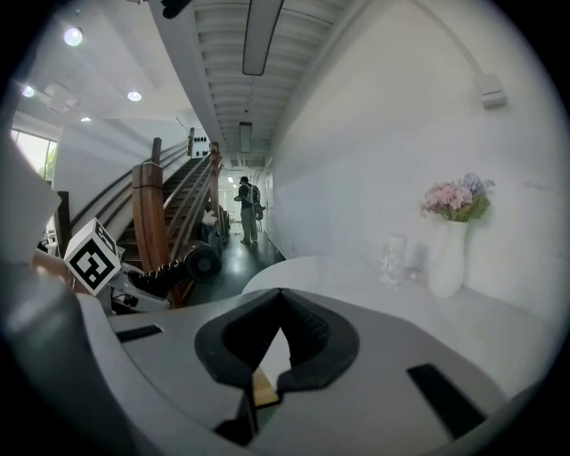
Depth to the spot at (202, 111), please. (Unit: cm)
about 138.8 cm
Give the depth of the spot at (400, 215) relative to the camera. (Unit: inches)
about 18.0 in
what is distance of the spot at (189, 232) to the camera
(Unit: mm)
about 1475 mm
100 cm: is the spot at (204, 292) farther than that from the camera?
yes
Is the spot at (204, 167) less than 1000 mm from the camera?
no
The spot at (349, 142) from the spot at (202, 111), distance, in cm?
about 202.8 cm
